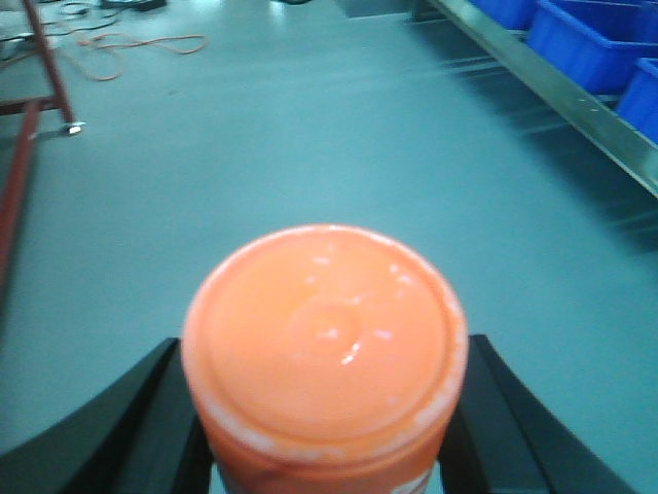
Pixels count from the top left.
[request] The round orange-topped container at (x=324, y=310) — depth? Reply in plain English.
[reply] Its depth is about 0.094 meters.
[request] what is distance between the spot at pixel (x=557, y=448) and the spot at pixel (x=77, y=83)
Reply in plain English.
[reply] About 2.597 meters apart.
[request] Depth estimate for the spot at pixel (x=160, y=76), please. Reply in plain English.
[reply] About 2.376 meters.
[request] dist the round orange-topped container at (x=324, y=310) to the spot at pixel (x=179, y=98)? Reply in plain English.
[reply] Approximately 2.288 meters.
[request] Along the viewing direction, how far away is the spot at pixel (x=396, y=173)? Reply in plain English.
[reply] Its depth is about 1.828 meters.
